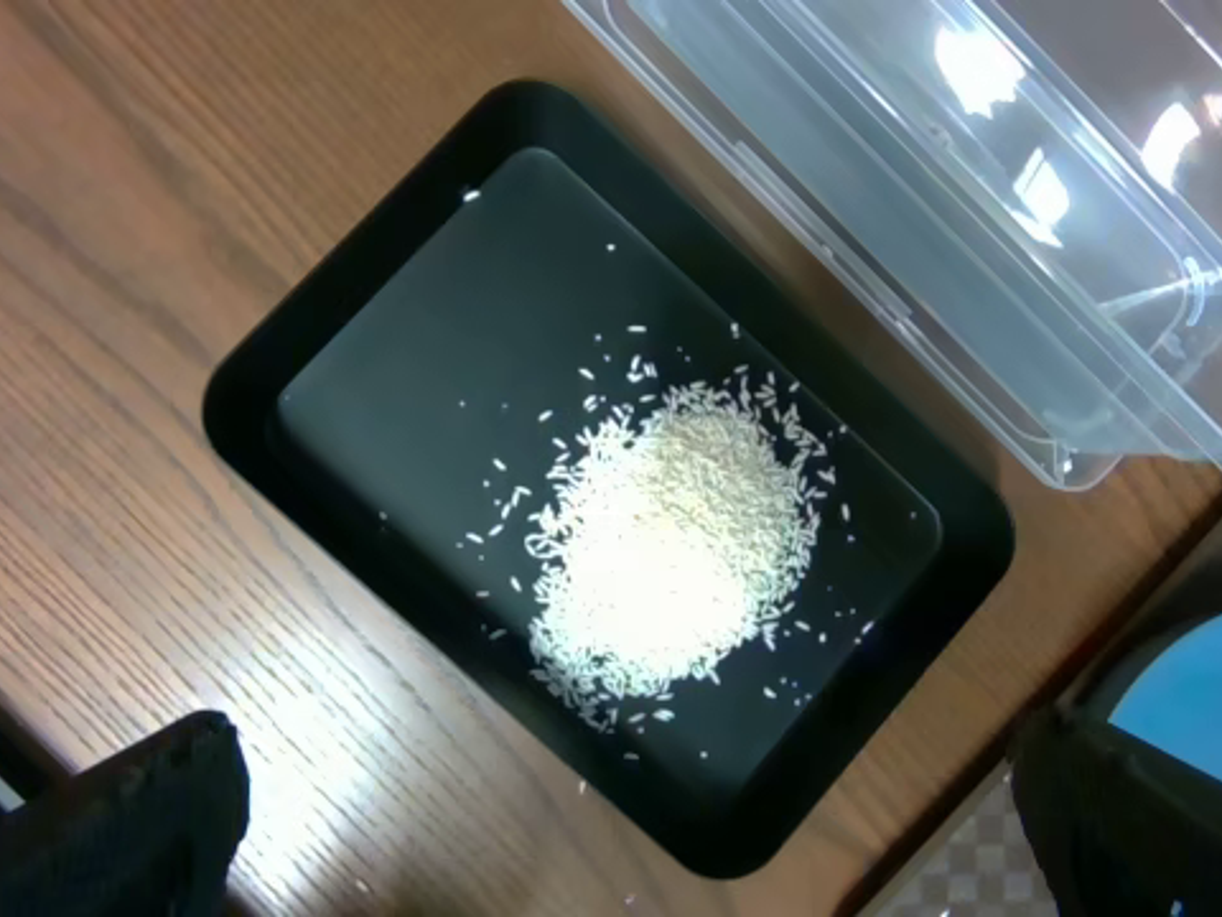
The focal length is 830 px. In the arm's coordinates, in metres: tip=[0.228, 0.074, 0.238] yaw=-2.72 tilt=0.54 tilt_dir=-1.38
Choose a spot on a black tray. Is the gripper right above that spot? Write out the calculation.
Black tray: pixel (530, 250)
Where the gripper would land: (542, 581)
Error right in the picture ≈ -0.007 m
Error up in the picture ≈ 0.138 m
Picture right, in the arm's axes = (cos(yaw), sin(yaw)) = (cos(-2.72), sin(-2.72)) = (-0.912, -0.409)
Picture up, in the arm's axes = (-sin(yaw), cos(yaw)) = (0.409, -0.912)
Move = error right × picture right + error up × picture up = -0.007 × (-0.912, -0.409) + 0.138 × (0.409, -0.912) = (0.063, -0.123) m
New position = tip + move = (0.228, 0.074) + (0.063, -0.123) = (0.291, -0.049) m
Distance to move = √(0.063² + (-0.123)²) = 0.138 m
Lined up (within 0.02 m)? 0.138 ≥ 0.02, so no
